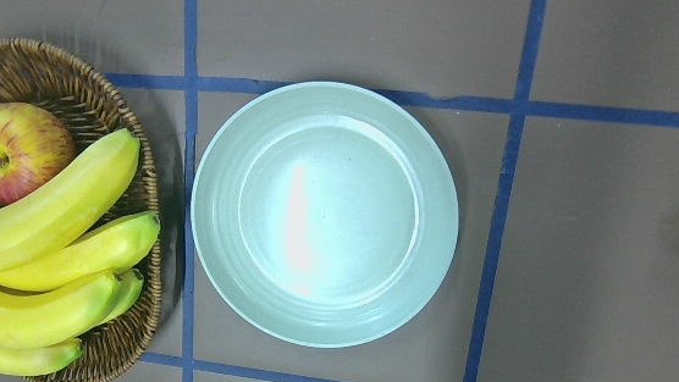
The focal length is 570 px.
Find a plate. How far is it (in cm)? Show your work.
Position in the image: (325, 212)
Opposite edges: (192, 214), (458, 214)
Apparent span = 458 - 192 = 266 px
Physical span: about 19.5 cm
Depth = focal length * physical span / apparent span = 570 * 19.5 / 266 = 41.8 cm
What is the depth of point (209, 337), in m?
0.487
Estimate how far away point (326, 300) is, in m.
0.447
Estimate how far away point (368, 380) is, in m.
0.473
